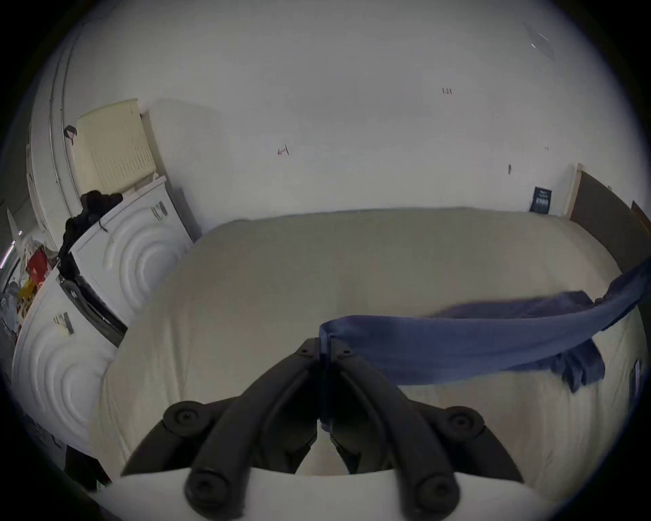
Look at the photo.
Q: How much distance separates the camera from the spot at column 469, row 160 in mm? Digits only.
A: 553
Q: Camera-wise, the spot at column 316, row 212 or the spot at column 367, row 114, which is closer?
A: spot at column 367, row 114
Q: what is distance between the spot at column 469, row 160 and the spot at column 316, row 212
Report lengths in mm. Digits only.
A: 683
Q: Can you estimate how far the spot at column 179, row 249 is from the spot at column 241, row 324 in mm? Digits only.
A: 696
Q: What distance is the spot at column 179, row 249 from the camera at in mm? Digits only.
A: 766
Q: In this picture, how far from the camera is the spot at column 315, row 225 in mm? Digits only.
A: 675
